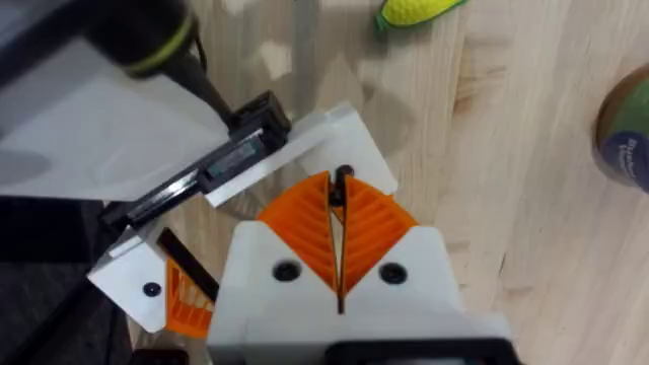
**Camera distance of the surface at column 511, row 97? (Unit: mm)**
364mm or so.

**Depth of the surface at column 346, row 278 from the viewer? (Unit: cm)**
12.2cm from the camera.

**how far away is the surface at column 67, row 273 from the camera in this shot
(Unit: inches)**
56.4in from the camera.

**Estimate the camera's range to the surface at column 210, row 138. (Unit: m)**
Looks like 0.160m.

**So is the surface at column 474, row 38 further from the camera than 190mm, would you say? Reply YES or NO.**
YES.

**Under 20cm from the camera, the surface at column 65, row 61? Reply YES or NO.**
YES.

